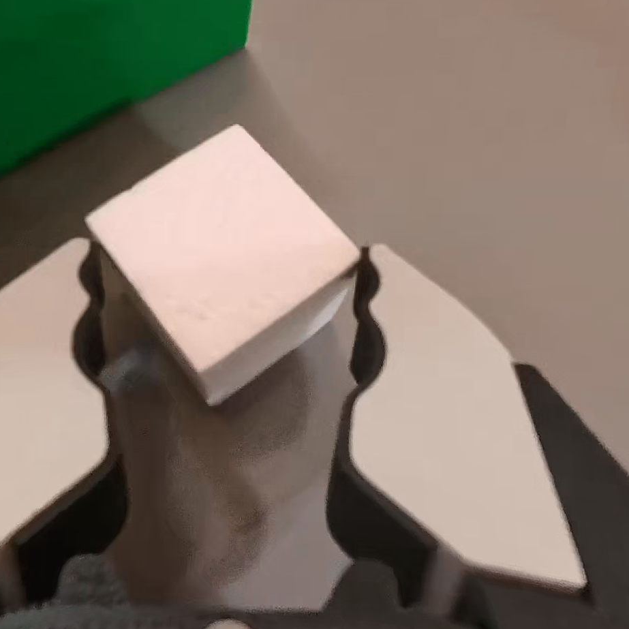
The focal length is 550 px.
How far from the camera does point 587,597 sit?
2.65 inches

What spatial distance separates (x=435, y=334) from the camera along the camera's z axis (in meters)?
0.103

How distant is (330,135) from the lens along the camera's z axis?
0.200m

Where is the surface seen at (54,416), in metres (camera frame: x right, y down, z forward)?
(-0.038, 0.015, 0.076)

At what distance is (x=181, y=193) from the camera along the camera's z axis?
12.9 centimetres

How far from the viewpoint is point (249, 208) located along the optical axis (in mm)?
129

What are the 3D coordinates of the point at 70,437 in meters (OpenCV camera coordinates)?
(-0.035, 0.017, 0.073)

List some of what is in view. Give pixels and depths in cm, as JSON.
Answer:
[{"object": "white cube", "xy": [218, 263], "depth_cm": 12.3}, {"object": "table", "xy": [533, 82], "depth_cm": 21.7}, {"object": "desk", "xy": [569, 47], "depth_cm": 22.6}]

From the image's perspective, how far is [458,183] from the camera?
0.653 ft

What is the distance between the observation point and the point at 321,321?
6.34 inches

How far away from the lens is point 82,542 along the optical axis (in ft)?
0.230
